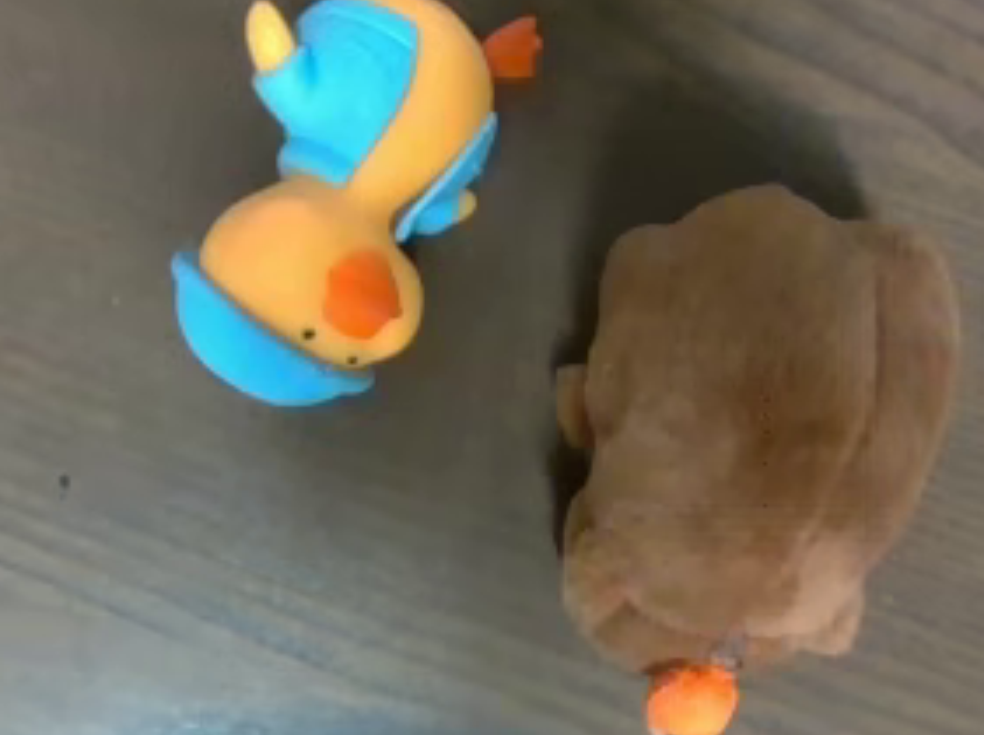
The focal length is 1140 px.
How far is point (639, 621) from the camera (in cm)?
25.7
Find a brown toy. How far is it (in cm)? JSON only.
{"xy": [751, 400], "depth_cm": 22.6}
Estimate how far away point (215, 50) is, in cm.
30.0
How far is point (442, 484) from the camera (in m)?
0.301
